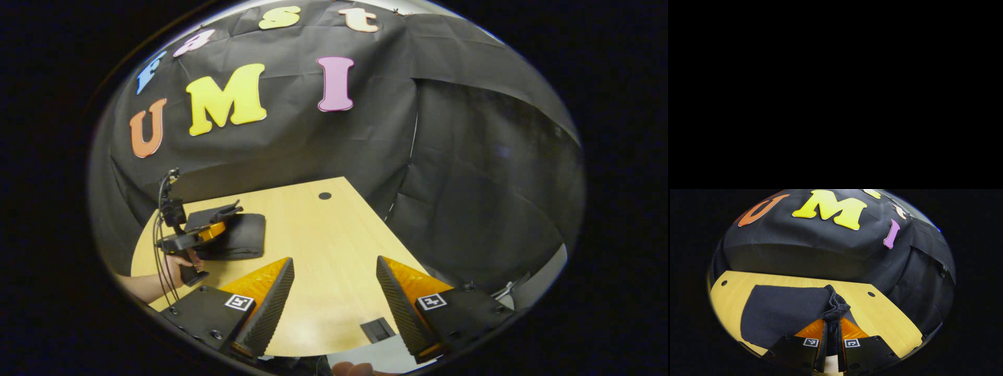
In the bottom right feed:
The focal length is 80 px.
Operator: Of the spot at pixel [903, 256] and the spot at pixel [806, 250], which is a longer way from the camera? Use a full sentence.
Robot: Between the spot at pixel [806, 250] and the spot at pixel [903, 256], the one that lies farther from the camera is the spot at pixel [903, 256].
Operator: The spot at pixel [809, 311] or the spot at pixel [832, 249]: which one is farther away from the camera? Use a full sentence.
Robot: Of the spot at pixel [809, 311] and the spot at pixel [832, 249], the camera is farther from the spot at pixel [832, 249].
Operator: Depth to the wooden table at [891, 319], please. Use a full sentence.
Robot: The z-distance from the camera to the wooden table at [891, 319] is 0.29 metres.
